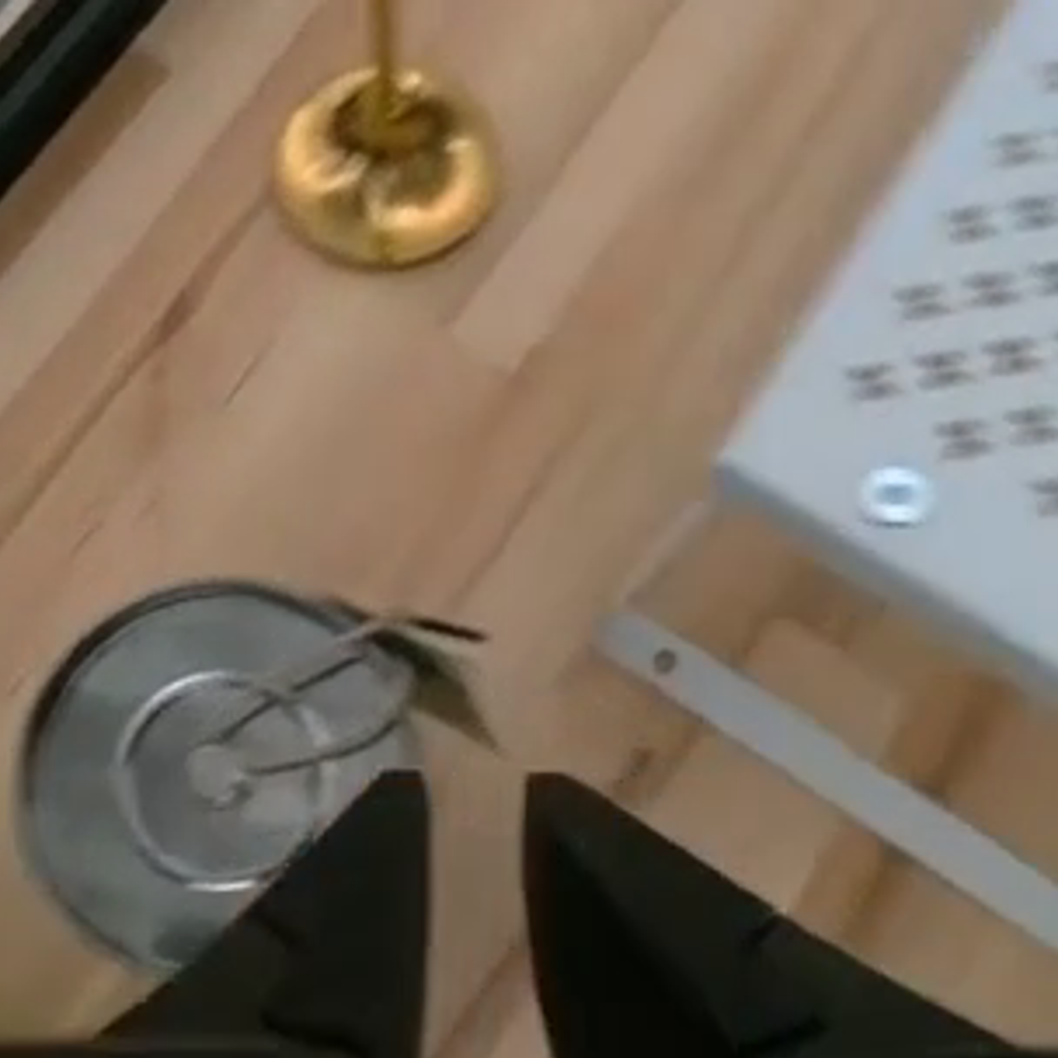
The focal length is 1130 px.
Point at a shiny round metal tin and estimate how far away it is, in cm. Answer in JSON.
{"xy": [165, 833], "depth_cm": 21.2}
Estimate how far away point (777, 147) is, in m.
0.333
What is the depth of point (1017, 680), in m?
0.169
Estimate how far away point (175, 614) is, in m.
0.220
